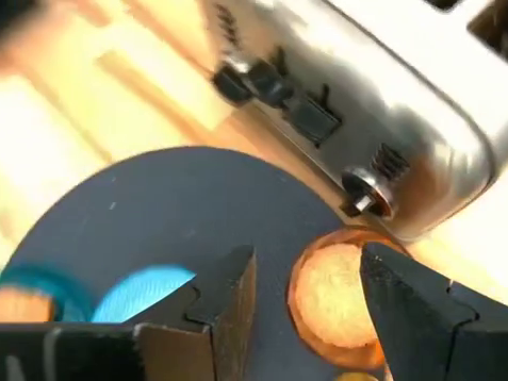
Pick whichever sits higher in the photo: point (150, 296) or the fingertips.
the fingertips

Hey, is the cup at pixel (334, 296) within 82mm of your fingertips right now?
no

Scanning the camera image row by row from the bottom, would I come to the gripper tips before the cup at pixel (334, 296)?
no

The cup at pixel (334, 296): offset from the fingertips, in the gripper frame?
30mm to the right / 105mm down / 114mm forward

